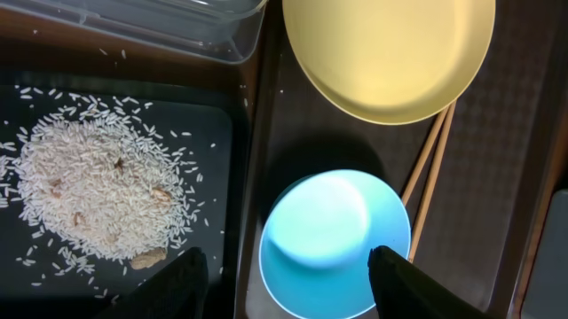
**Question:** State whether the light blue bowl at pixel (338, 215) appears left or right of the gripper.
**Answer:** right

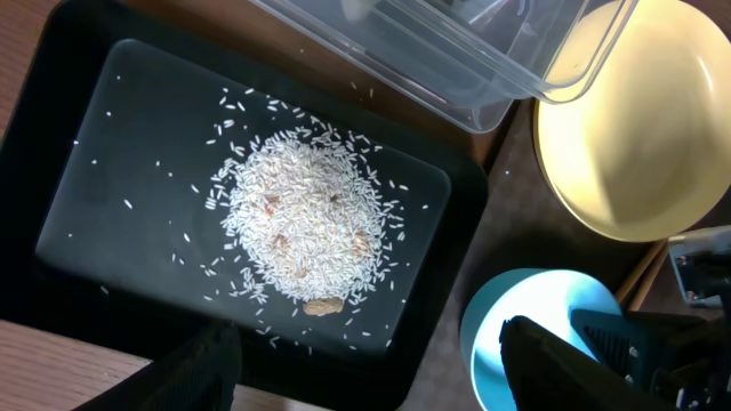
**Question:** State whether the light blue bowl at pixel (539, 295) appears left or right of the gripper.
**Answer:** right

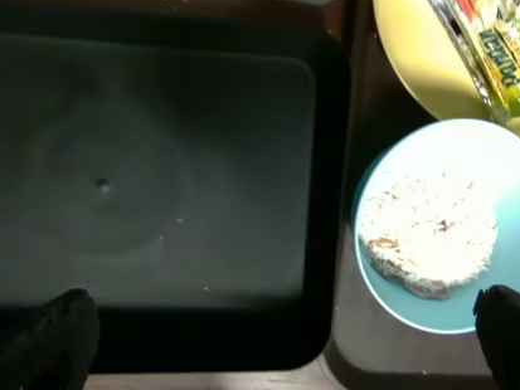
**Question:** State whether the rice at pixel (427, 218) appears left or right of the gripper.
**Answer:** right

